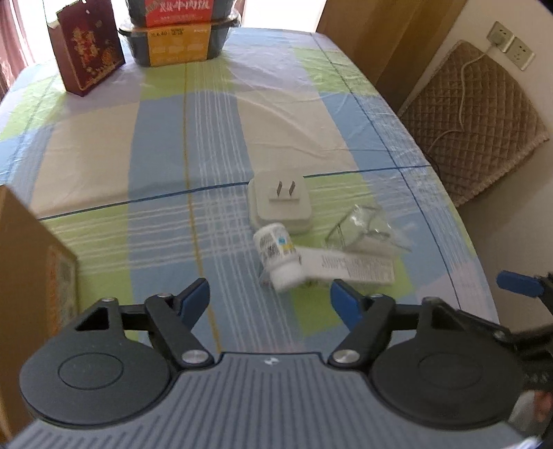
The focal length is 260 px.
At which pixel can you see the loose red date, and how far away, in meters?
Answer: not in the image
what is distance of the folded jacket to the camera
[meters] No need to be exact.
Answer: not found
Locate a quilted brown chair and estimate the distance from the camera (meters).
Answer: (474, 127), 0.56 m
